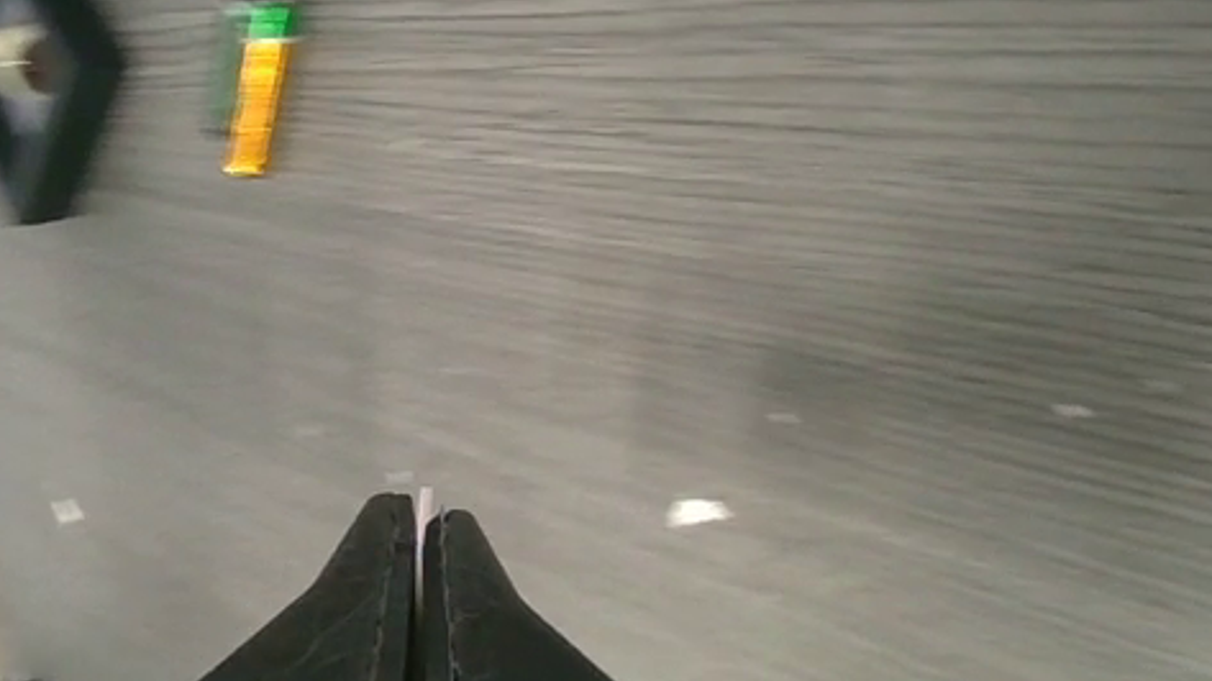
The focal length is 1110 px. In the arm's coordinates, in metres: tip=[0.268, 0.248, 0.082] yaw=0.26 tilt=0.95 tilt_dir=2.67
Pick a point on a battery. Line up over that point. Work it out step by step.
Battery: pixel (252, 70)
Where the gripper would land: (715, 417)
Gap right in the image ≈ -0.120 m
Gap up in the image ≈ 0.057 m
Image right, in the arm's axes = (cos(yaw), sin(yaw)) = (cos(0.26), sin(0.26)) = (0.966, 0.257)
Image up, in the arm's axes = (-sin(yaw), cos(yaw)) = (-0.257, 0.966)
Move = gap right · image right + gap up · image up = -0.120 · (0.966, 0.257) + 0.057 · (-0.257, 0.966) = (-0.131, 0.024) m
Goal = tip + move = (0.268, 0.248) + (-0.131, 0.024) = (0.137, 0.272) m
Length of the move = √((-0.131)² + 0.024²) = 0.133 m
Lined up already (within 0.02 m)? 0.133 ≥ 0.02, so no
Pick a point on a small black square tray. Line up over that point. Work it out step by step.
Small black square tray: pixel (29, 49)
Where the gripper would land: (715, 417)
Gap right in the image ≈ -0.221 m
Gap up in the image ≈ 0.062 m
Image right, in the arm's axes = (cos(yaw), sin(yaw)) = (cos(0.26), sin(0.26)) = (0.966, 0.257)
Image up, in the arm's axes = (-sin(yaw), cos(yaw)) = (-0.257, 0.966)
Move = gap right · image right + gap up · image up = -0.221 · (0.966, 0.257) + 0.062 · (-0.257, 0.966) = (-0.229, 0.003) m
Goal = tip + move = (0.268, 0.248) + (-0.229, 0.003) = (0.039, 0.251) m
Length of the move = √((-0.229)² + 0.003²) = 0.229 m
Lined up already (within 0.02 m)? 0.229 ≥ 0.02, so no
